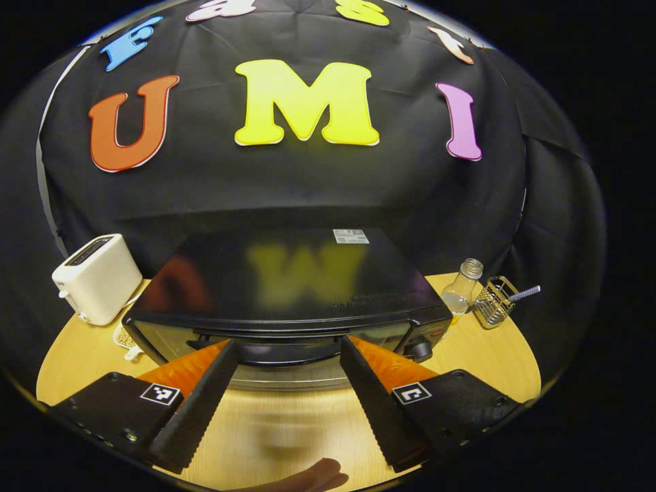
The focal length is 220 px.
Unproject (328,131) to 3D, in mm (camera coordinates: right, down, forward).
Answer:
(11, -283, 419)

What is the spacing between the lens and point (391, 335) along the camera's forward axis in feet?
0.56

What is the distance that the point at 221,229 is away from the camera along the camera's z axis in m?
0.46

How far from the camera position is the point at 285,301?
0.18 meters

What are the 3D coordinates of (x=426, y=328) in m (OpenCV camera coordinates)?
(0.090, 0.080, 0.167)

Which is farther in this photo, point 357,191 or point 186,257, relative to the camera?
point 357,191

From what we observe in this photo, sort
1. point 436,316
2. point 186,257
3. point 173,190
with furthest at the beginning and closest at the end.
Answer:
point 173,190 → point 186,257 → point 436,316

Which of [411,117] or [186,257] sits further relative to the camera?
[411,117]

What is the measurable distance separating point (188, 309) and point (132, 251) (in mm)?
504

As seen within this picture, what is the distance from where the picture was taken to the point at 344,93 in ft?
1.27

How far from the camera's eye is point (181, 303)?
157 mm

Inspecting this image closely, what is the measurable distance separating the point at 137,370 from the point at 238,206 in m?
0.44

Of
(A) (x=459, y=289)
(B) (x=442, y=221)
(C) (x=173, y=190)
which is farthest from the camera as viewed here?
(B) (x=442, y=221)

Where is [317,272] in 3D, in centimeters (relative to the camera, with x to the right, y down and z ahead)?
(-1.0, 3.0, 21.9)

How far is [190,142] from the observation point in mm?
364

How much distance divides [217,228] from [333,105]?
424 mm

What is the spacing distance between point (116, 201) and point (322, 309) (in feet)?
1.97

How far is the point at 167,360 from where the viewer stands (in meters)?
0.16

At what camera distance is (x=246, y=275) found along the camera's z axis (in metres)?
0.20

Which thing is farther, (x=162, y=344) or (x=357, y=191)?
(x=357, y=191)

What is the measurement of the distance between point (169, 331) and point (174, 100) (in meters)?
0.55

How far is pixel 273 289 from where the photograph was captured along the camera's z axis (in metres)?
0.19

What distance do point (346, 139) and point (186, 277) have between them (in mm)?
435
